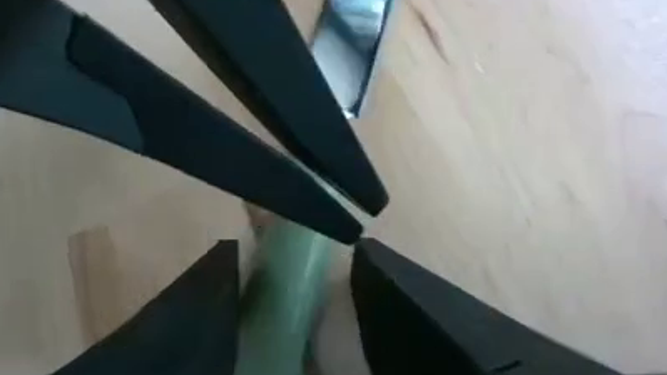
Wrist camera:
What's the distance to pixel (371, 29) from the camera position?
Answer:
Approximately 12.7 cm.
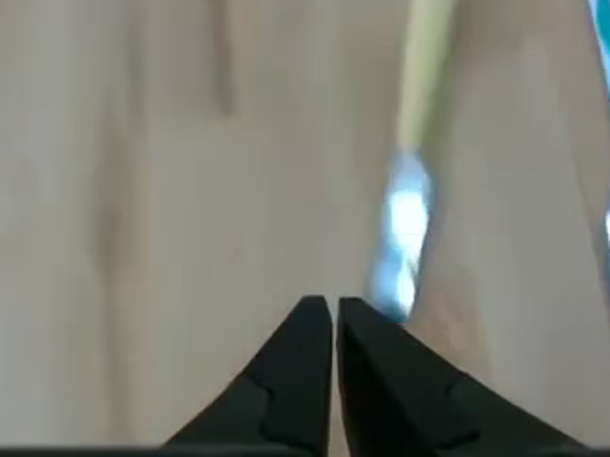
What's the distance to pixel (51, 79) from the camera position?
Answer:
Approximately 27.7 cm.
